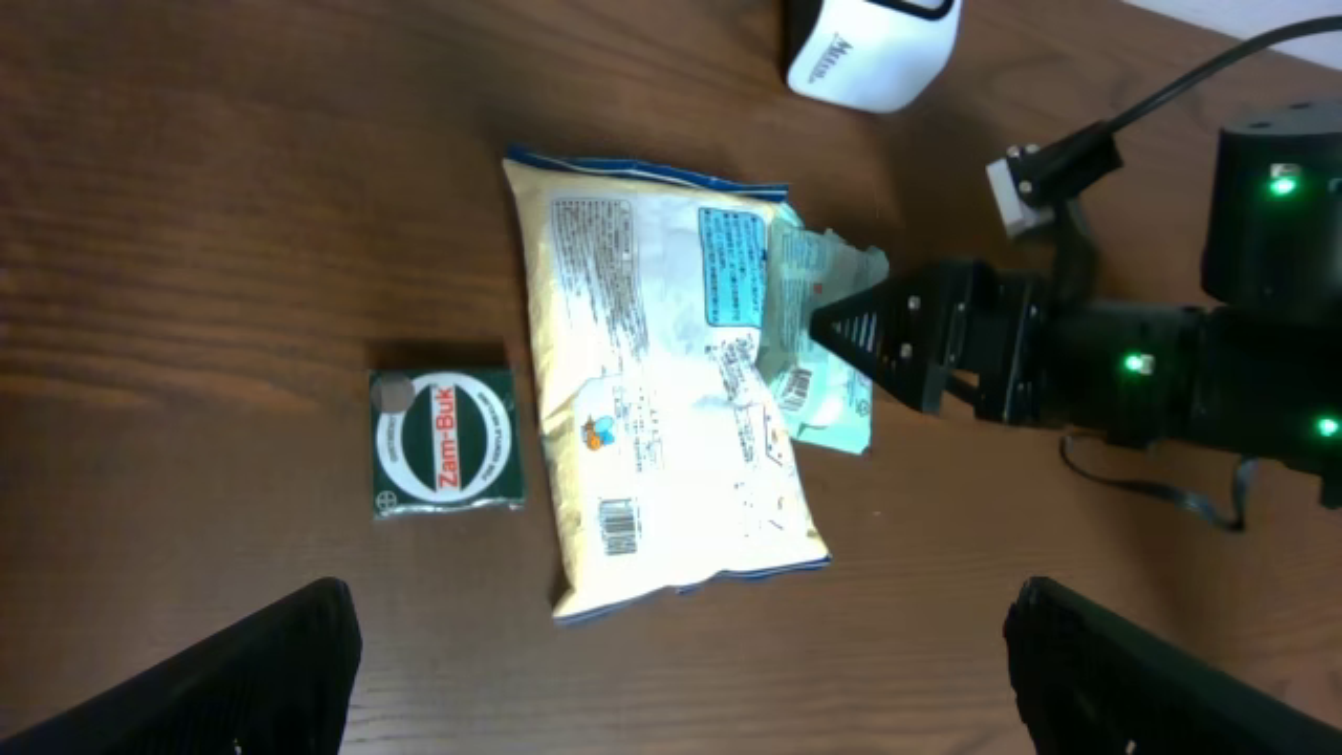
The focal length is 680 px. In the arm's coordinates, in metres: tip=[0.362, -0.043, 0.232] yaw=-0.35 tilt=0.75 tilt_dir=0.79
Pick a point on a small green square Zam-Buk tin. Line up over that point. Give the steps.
Small green square Zam-Buk tin: at (445, 410)
Spot straight below the gripper: (487, 550)
Error right in the image: about -0.024 m
Error up in the image: about 0.059 m
Image right, in the arm's axes = (cos(yaw), sin(yaw)) = (cos(-0.35), sin(-0.35)) = (0.939, -0.343)
Image up, in the arm's axes = (-sin(yaw), cos(yaw)) = (0.343, 0.939)
Move = error right * image right + error up * image up = -0.024 * (0.939, -0.343) + 0.059 * (0.343, 0.939) = (-0.002, 0.064) m
New position = tip + move = (0.362, -0.043) + (-0.002, 0.064) = (0.360, 0.021) m
Length of the move = sqrt((-0.002)^2 + 0.064^2) = 0.064 m
Lined up to begin with (within 0.02 m)? 0.064 >= 0.02, so no
